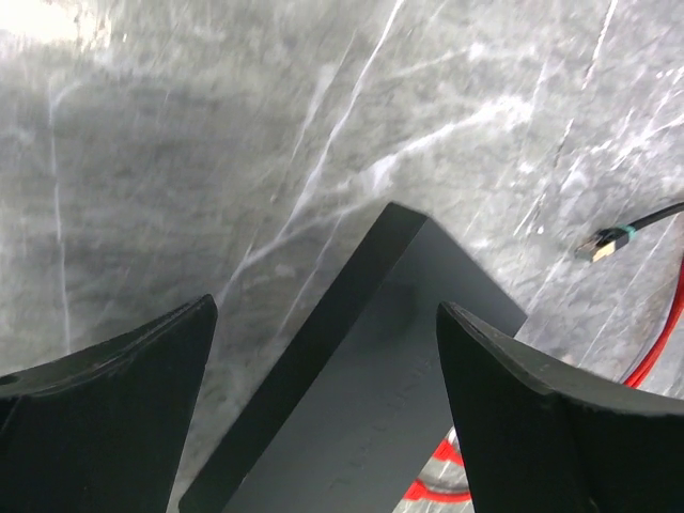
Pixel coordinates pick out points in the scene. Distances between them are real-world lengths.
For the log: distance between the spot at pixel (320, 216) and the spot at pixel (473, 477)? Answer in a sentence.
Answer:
The distance separating the spot at pixel (320, 216) and the spot at pixel (473, 477) is roughly 10.2cm.
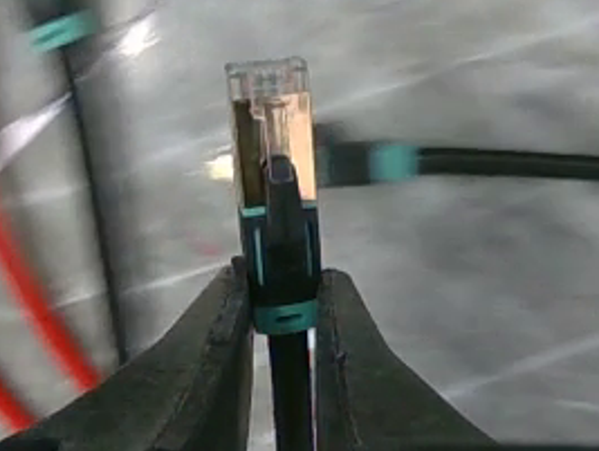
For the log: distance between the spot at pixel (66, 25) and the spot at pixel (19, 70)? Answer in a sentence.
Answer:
The distance separating the spot at pixel (66, 25) and the spot at pixel (19, 70) is roughly 2.6cm.
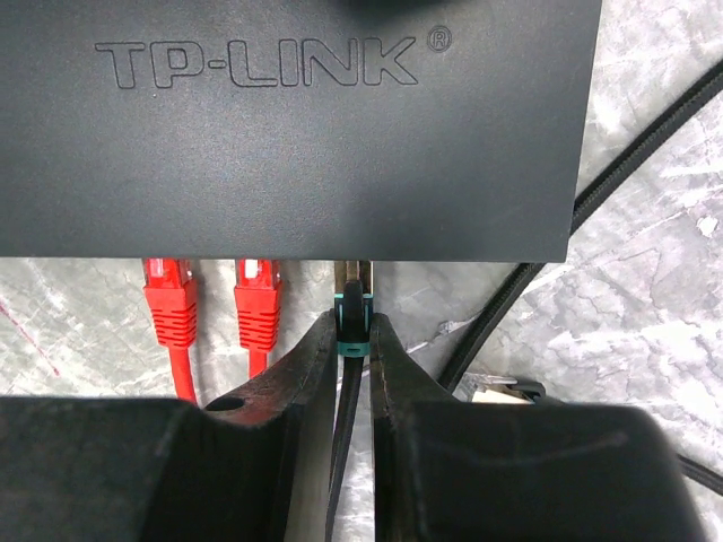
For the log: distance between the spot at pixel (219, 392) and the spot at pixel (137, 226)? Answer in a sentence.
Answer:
The distance separating the spot at pixel (219, 392) and the spot at pixel (137, 226) is roughly 7.4cm.
